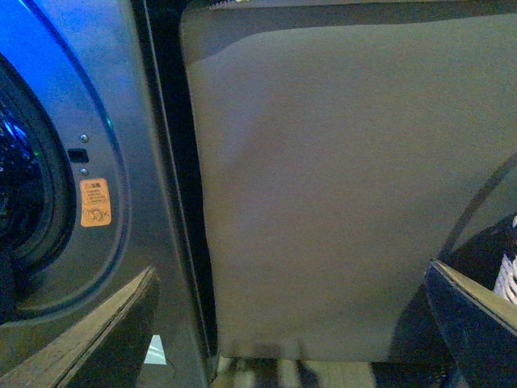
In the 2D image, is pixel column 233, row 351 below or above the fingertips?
below
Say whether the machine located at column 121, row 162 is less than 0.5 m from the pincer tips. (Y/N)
Y
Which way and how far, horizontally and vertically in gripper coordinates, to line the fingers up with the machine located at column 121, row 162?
left by 0.147 m, then down by 0.061 m
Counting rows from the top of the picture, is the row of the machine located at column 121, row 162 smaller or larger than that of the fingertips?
smaller
